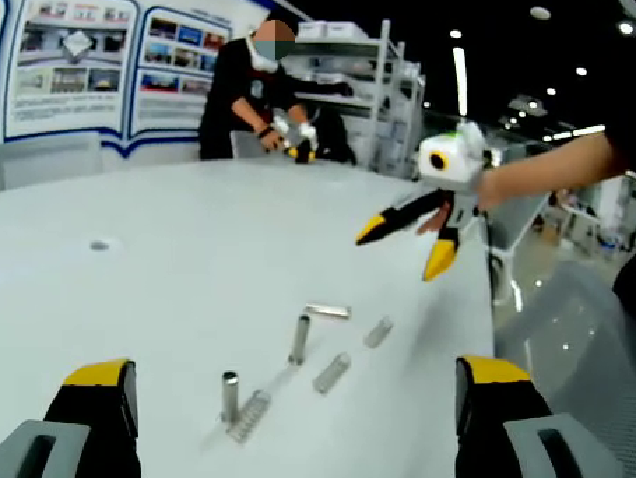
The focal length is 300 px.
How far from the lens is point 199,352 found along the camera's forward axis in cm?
27.0

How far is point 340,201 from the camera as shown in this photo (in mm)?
938

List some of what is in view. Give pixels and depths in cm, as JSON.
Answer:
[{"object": "person", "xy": [243, 106], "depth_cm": 134.2}]

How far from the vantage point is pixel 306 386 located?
26.1 centimetres

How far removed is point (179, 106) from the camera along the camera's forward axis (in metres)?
2.129

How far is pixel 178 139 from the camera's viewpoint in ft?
7.382

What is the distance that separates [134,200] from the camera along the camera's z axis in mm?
634

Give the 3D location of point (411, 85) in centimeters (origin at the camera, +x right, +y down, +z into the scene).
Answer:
(111.5, -173.4, 297.0)

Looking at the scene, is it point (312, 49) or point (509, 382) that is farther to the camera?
point (312, 49)

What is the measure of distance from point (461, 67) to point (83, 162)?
5246 millimetres

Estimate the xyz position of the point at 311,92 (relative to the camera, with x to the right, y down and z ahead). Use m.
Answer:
(-0.042, -1.261, 2.347)

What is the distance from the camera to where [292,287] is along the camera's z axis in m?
0.423

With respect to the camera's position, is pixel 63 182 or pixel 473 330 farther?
pixel 63 182

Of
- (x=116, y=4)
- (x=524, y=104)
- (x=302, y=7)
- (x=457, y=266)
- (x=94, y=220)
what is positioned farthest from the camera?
(x=524, y=104)

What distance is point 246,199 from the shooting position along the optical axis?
0.796 metres

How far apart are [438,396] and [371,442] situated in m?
0.098

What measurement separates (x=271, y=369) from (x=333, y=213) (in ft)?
1.901

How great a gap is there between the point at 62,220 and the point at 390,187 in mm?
1277
